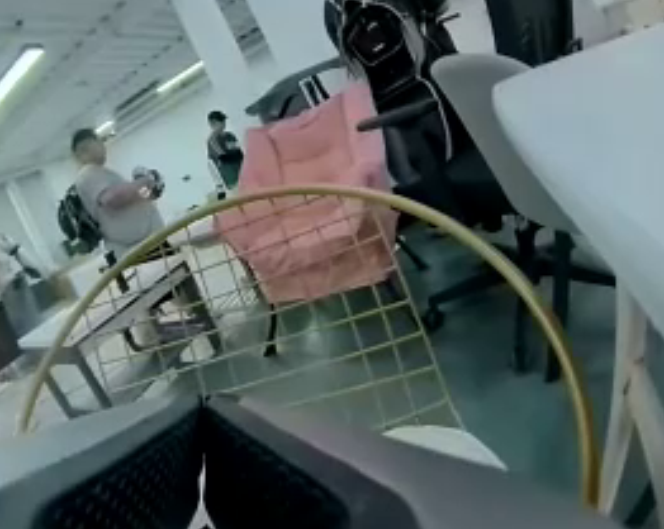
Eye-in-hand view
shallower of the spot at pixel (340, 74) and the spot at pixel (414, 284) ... the spot at pixel (414, 284)
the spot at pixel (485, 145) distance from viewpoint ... 0.6 m
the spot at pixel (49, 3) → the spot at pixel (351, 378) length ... 3.3 m
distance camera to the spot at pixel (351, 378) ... 1.3 m
